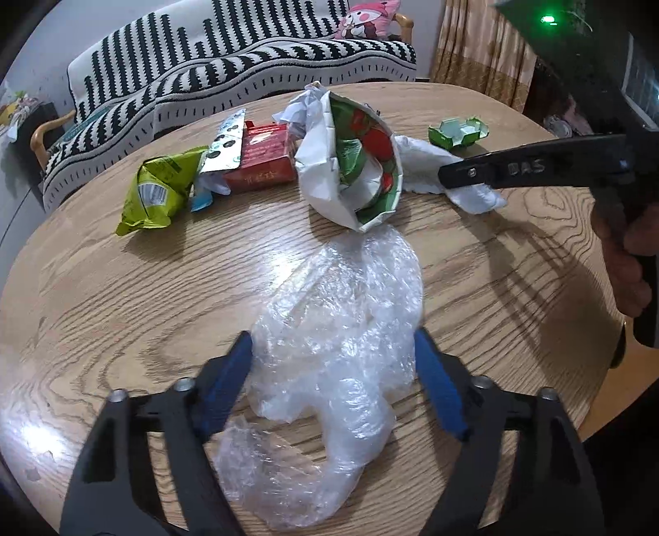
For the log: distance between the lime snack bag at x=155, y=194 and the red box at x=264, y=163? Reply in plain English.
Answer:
The estimated distance from the red box at x=264, y=163 to the lime snack bag at x=155, y=194 is 8.6cm.
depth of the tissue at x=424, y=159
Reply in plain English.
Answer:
The tissue at x=424, y=159 lies at roughly 16.8cm from the camera.
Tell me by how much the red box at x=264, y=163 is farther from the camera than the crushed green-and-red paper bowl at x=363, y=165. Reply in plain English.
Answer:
Taking the crushed green-and-red paper bowl at x=363, y=165 as the reference, the red box at x=264, y=163 is farther away by 2.6cm.
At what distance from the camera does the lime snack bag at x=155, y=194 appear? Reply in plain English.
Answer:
The camera is separated from the lime snack bag at x=155, y=194 by 14.4cm.
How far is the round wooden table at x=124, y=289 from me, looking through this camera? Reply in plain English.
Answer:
The camera sees the round wooden table at x=124, y=289 at a depth of 14.6cm.
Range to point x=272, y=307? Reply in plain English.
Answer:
From the lens, point x=272, y=307 is about 13.5cm away.
